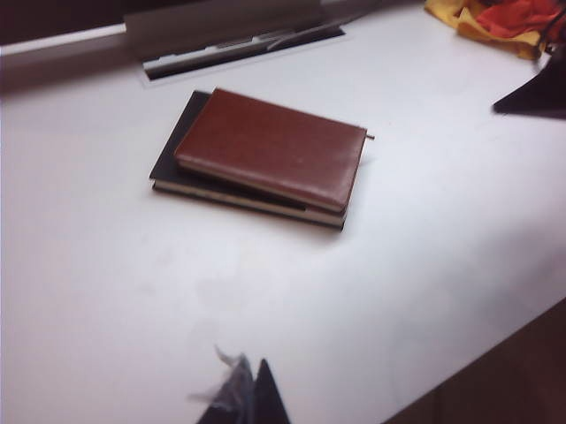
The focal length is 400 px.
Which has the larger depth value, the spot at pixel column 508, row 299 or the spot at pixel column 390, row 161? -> The spot at pixel column 390, row 161
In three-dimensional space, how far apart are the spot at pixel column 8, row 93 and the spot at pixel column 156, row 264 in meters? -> Approximately 0.369 m
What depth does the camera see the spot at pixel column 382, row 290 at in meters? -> Approximately 0.460 m
